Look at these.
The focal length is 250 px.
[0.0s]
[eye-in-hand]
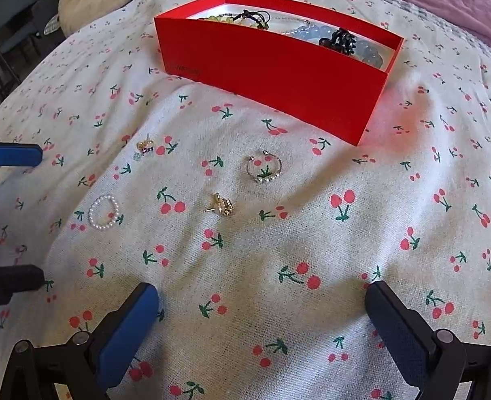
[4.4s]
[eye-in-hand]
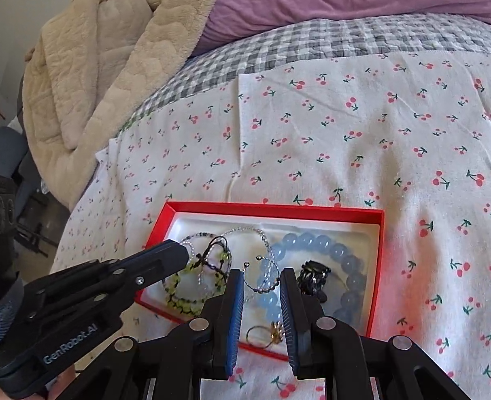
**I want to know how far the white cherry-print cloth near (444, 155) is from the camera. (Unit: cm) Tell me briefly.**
It's about 15.5 cm away.

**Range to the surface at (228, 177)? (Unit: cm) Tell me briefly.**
About 26.5 cm from the camera.

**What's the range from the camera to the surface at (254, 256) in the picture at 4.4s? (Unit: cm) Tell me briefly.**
Looks like 16.7 cm.

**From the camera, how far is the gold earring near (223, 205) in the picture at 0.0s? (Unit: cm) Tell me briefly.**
The camera is 12.5 cm from the gold earring near (223, 205) in the picture at 0.0s.

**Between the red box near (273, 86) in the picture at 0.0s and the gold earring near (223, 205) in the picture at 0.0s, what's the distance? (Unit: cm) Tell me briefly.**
Estimated: 8.4 cm.

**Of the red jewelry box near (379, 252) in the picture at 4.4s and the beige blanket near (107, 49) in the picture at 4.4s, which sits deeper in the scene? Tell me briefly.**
I'd go with the beige blanket.

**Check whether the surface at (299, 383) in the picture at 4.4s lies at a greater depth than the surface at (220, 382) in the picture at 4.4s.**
No

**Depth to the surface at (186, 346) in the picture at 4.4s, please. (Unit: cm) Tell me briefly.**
6.7 cm, roughly.

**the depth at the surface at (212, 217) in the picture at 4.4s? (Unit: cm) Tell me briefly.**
It's about 19.9 cm away.

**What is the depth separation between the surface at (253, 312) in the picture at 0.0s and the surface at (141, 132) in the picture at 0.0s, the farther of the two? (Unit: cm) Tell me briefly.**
The surface at (141, 132) in the picture at 0.0s is farther by 5.6 cm.

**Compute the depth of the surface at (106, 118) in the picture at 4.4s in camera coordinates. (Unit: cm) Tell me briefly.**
About 49.5 cm from the camera.

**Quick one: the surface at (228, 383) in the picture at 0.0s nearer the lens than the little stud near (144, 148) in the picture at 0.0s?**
Yes

